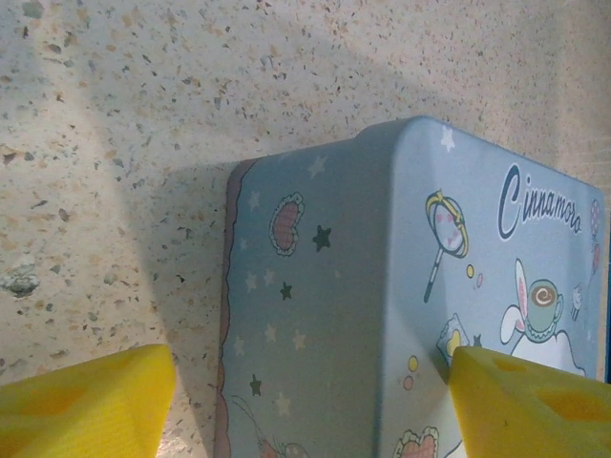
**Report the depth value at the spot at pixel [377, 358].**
The depth is 3.1 in.

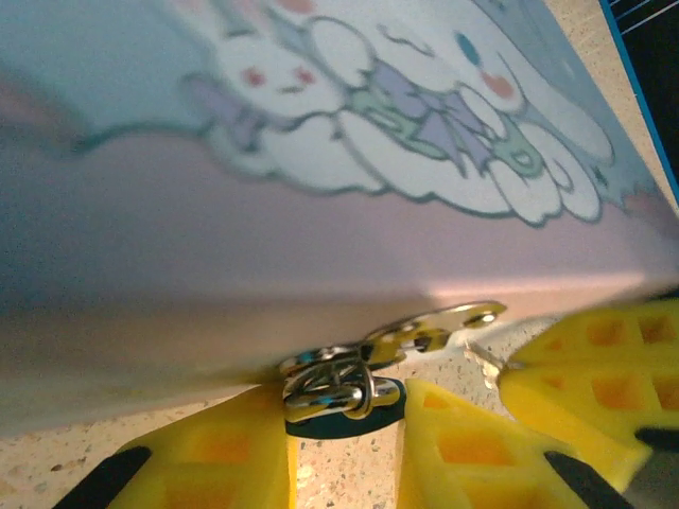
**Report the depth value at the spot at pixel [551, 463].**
The depth is 2.3 in.

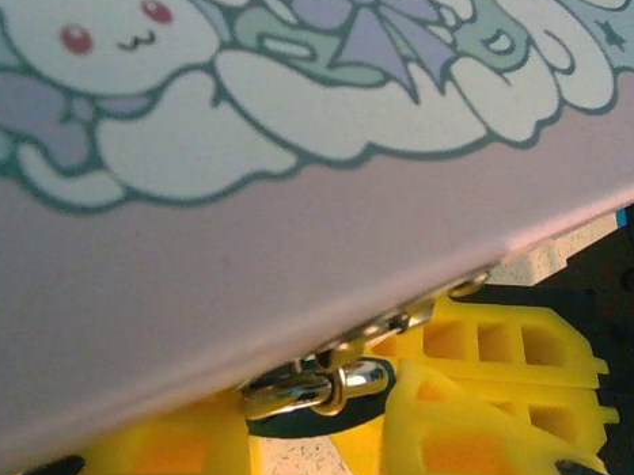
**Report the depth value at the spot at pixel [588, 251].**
The depth is 6.4 in.

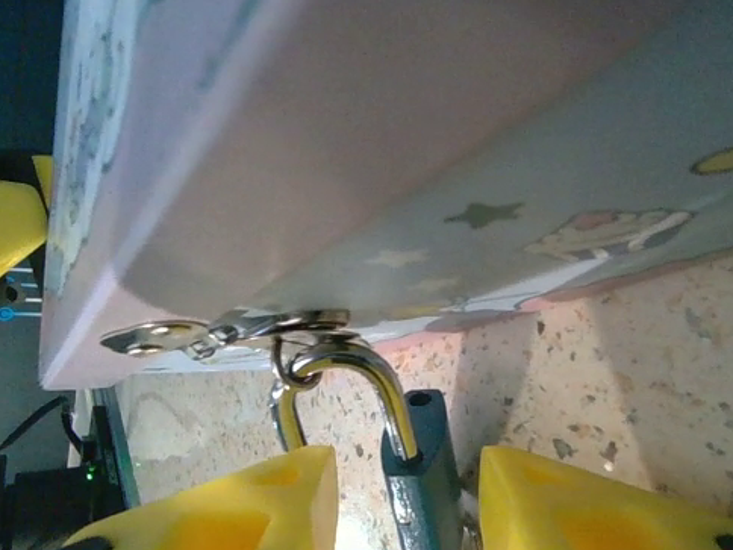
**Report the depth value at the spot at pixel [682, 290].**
The depth is 3.3 in.

